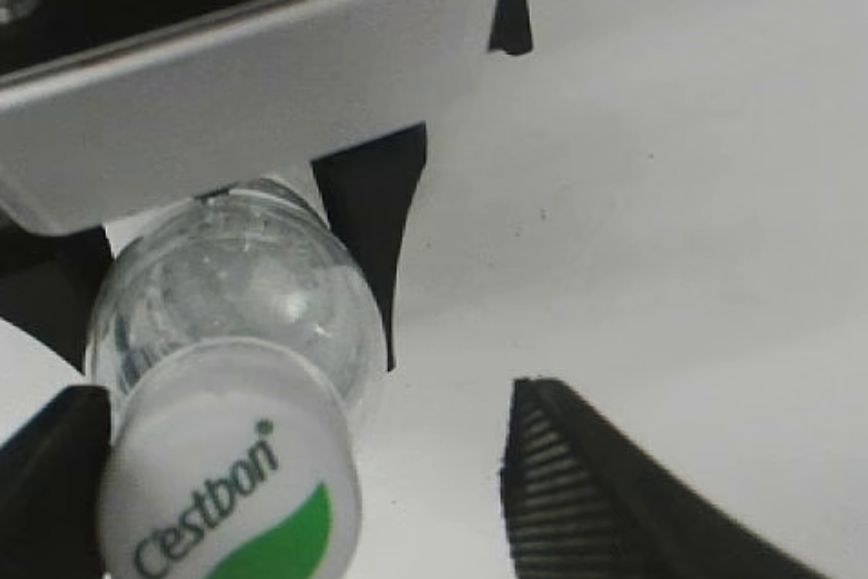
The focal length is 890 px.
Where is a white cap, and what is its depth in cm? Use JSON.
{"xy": [232, 508], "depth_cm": 9.6}
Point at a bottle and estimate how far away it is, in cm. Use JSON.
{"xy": [239, 350], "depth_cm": 10.8}
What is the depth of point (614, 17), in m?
0.270
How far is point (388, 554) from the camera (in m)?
0.291
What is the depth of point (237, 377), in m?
0.100
